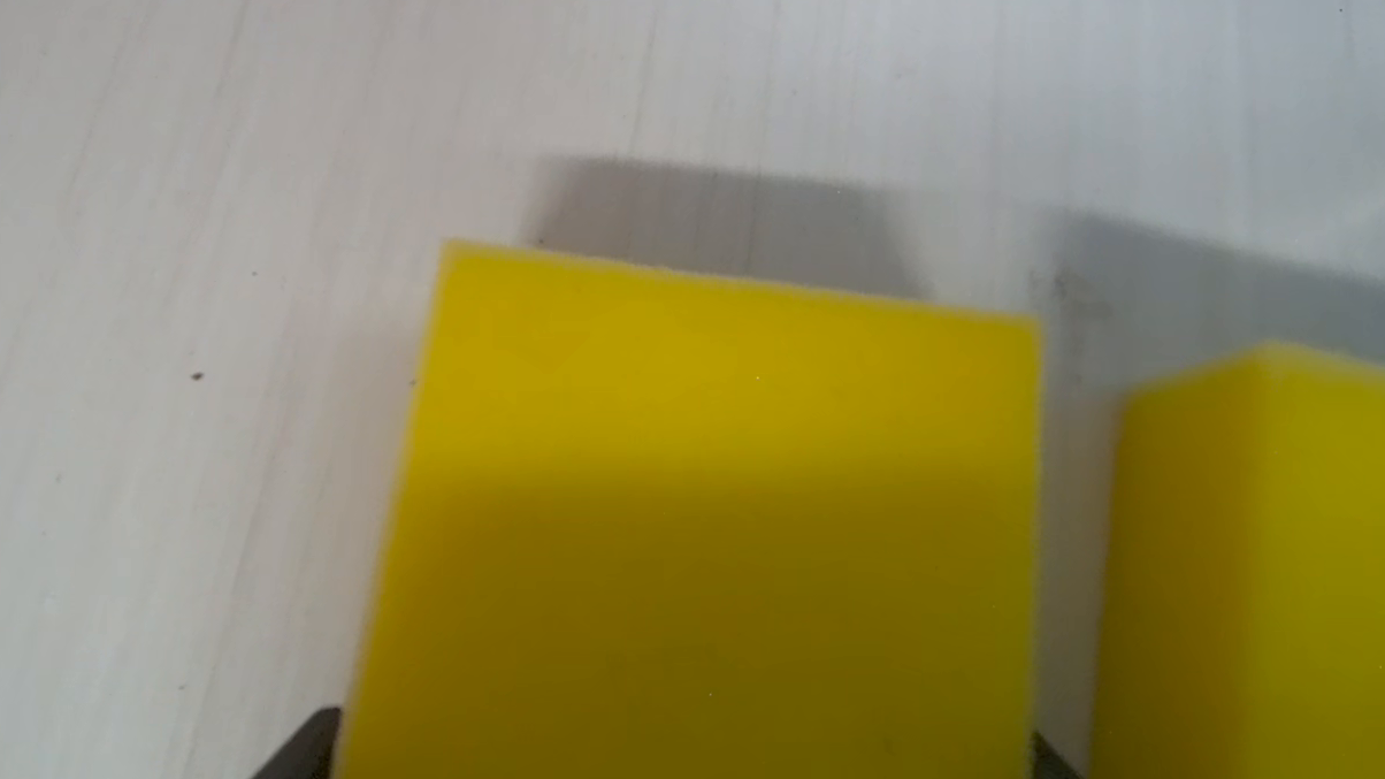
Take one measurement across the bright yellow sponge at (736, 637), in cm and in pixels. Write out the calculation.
Actual span ≈ 7.1 cm
Edges: (367, 630), (1031, 644)
Apparent span = √((1031 - 367)² + (644 - 630)²) = 664 px
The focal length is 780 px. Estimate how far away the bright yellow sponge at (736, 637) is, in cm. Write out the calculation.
Depth = focal length · actual span / apparent span = 780 · 7.1 / 664 = 8.3 cm
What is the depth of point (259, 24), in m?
0.128
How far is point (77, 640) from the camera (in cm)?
10.5
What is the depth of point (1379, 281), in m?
0.121
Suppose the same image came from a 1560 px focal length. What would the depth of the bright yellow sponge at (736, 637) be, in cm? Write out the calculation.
Depth = focal length · actual span / apparent span = 1560 · 7.1 / 664 = 16.7 cm
